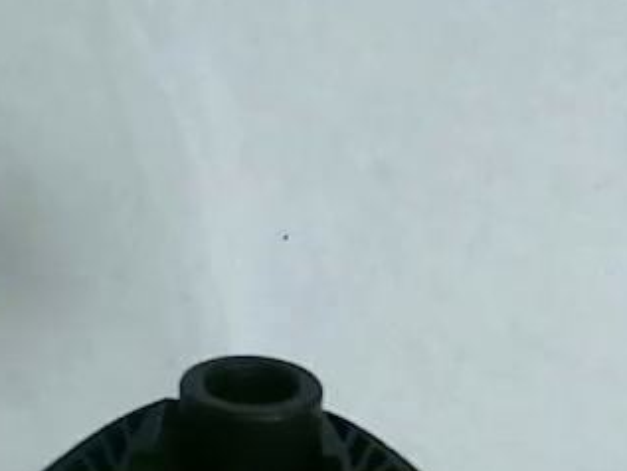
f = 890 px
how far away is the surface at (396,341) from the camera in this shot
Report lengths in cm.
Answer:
about 20.6 cm
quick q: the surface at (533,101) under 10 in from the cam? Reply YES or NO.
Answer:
YES
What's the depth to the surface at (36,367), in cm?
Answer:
about 19.7 cm
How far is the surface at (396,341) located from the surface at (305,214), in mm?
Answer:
about 37 mm
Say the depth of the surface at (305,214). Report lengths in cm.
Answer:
about 20.0 cm
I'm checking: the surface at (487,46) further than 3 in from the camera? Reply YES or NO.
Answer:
YES
